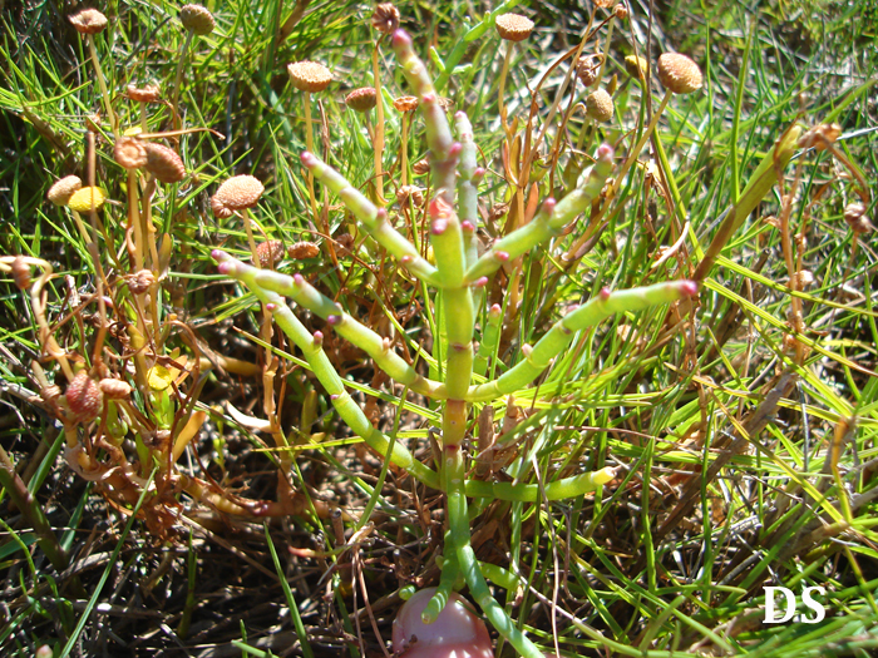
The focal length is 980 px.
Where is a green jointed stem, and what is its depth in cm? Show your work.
Pixel: (330, 377)
Edge pixels: (217, 250), (435, 488)
Apparent size = √((435 - 217)² + (488 - 250)²) = 323 px
True size ≈ 6.0 cm
Distance = focal length · true size / apparent size = 980 · 6.0 / 323 = 18.2 cm
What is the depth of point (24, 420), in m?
0.235
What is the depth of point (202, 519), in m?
0.224
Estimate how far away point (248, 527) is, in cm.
22.3
